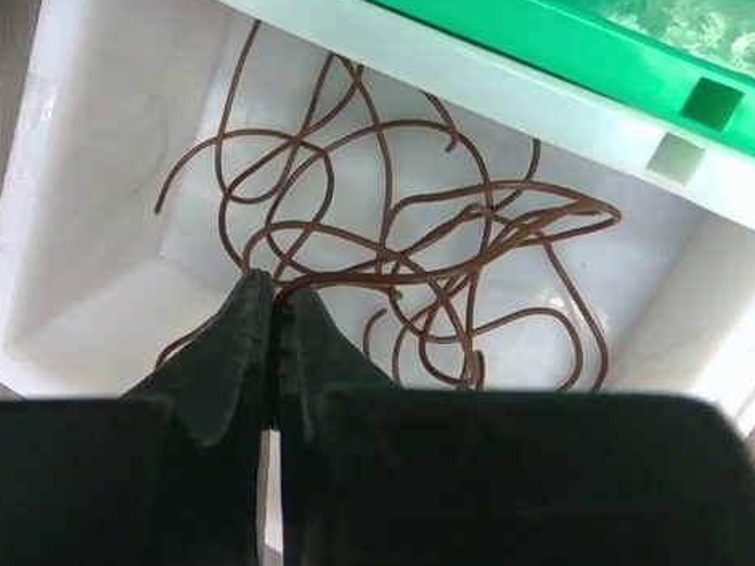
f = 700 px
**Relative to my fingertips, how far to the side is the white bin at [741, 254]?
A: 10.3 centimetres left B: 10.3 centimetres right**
B: 10.3 centimetres right

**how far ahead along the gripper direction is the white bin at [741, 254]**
0.6 centimetres

